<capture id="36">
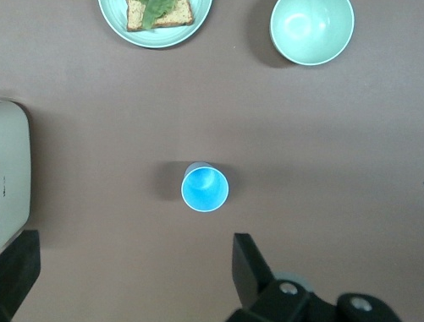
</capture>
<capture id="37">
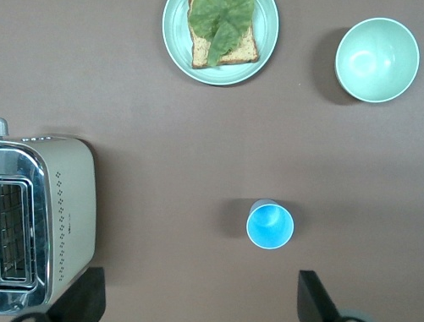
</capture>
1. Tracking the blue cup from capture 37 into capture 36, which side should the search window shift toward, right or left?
Left.
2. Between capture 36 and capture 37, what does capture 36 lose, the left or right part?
Left.
